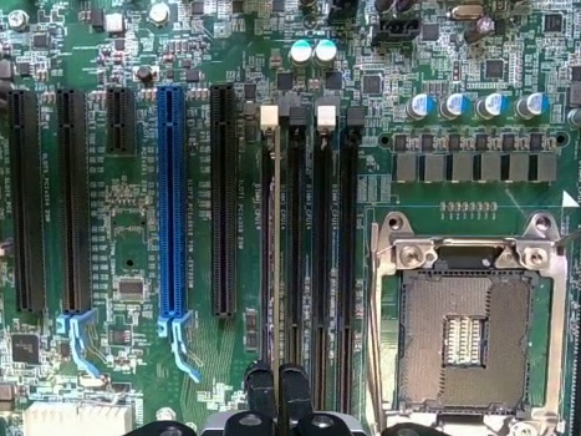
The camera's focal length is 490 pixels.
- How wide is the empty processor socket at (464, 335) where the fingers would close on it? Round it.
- 5cm
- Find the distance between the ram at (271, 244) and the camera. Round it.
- 20cm
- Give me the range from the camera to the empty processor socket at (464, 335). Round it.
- 19cm
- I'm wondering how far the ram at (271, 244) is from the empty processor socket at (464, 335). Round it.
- 8cm
